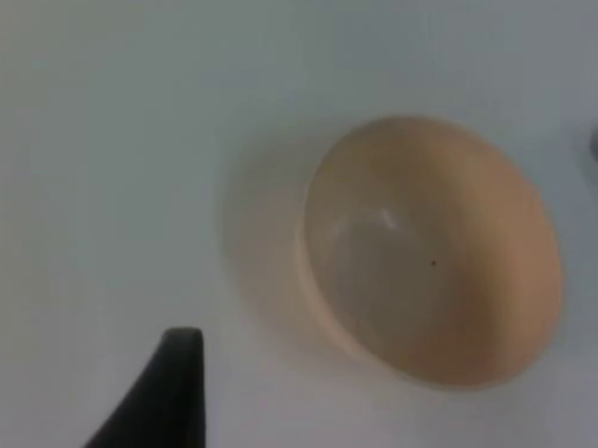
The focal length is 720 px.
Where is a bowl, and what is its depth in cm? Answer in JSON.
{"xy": [430, 265], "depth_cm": 44.4}
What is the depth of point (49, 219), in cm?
40.4
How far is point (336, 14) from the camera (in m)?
0.51
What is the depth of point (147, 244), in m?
0.41
